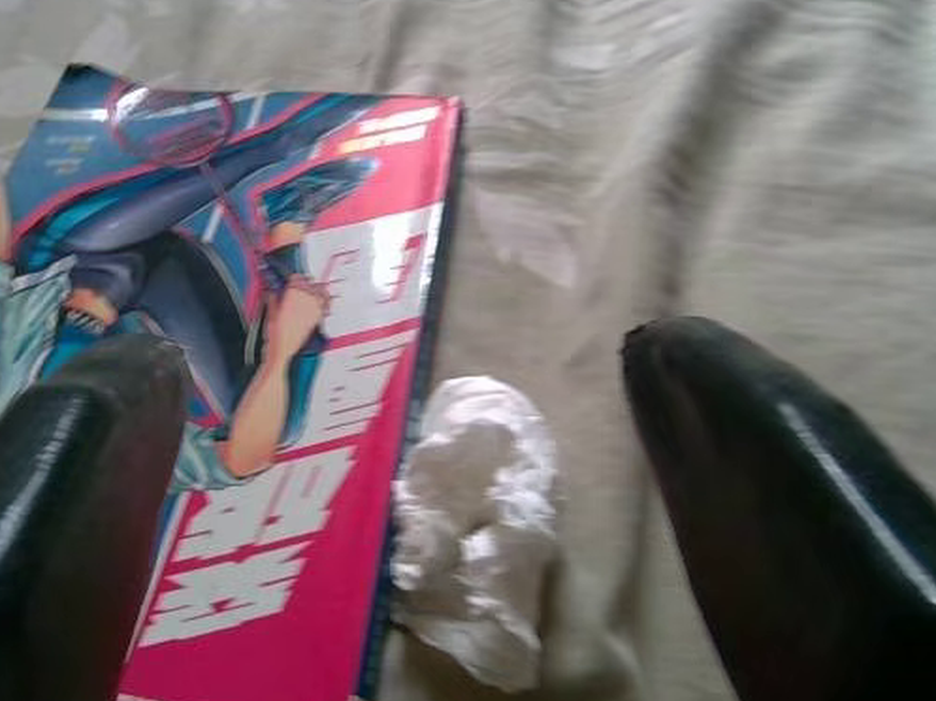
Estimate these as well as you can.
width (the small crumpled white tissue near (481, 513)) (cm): 3
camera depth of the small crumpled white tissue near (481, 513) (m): 0.15
